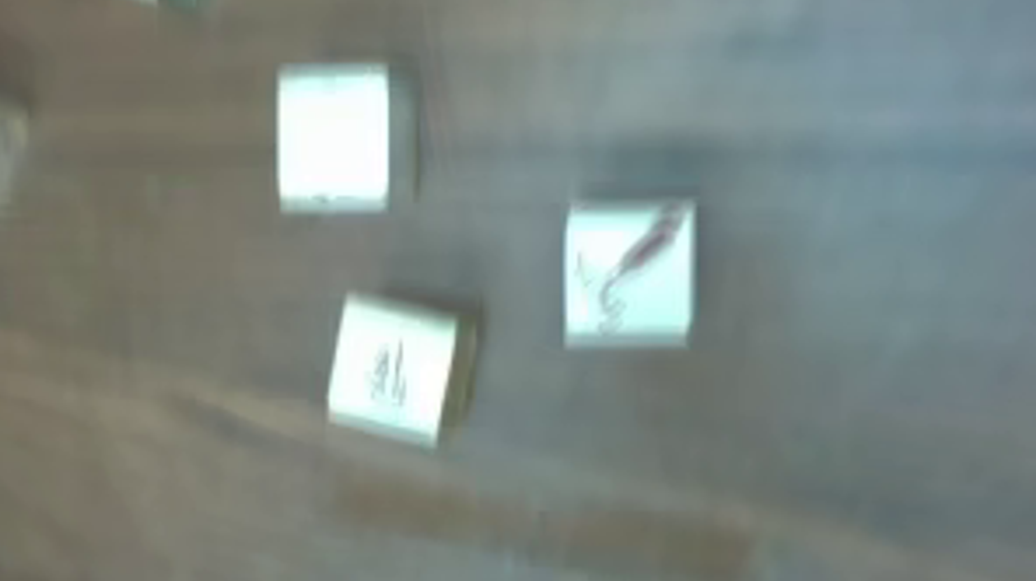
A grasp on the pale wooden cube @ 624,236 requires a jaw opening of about 0.029 meters.
